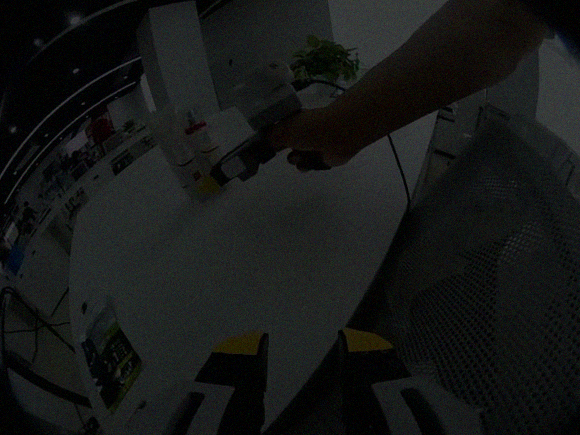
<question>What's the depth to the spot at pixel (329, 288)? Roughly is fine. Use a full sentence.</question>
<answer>The spot at pixel (329, 288) is at a depth of 190 millimeters.</answer>
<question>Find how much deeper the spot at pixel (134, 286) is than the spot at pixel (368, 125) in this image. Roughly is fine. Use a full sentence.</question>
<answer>The range offset of the spot at pixel (134, 286) beyond the spot at pixel (368, 125) is 40 millimeters.</answer>
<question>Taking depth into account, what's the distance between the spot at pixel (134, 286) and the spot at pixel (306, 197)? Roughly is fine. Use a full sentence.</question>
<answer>The distance separating the spot at pixel (134, 286) and the spot at pixel (306, 197) is roughly 285 millimeters.</answer>
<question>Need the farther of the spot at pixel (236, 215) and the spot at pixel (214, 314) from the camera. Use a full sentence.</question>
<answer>In this photo, of the spot at pixel (236, 215) and the spot at pixel (214, 314), the more distant one is the spot at pixel (236, 215).</answer>
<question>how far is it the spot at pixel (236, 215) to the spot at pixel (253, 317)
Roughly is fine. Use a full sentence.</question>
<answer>The spot at pixel (236, 215) and the spot at pixel (253, 317) are 161 millimeters apart.</answer>
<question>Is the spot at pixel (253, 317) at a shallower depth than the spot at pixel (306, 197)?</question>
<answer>Yes</answer>
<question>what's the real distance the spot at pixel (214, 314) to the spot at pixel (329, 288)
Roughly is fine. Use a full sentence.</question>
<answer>The distance separating the spot at pixel (214, 314) and the spot at pixel (329, 288) is roughly 118 millimeters.</answer>
